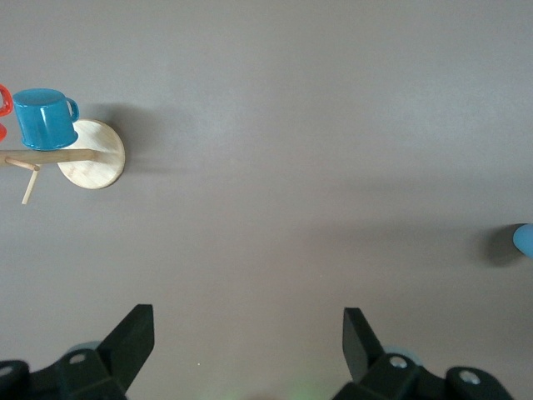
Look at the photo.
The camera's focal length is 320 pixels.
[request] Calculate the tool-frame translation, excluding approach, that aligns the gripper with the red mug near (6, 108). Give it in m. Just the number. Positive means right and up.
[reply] (-0.311, +0.157)
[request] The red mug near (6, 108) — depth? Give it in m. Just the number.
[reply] 0.391
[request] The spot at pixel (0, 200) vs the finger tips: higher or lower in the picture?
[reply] higher
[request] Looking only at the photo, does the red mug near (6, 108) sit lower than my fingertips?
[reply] no
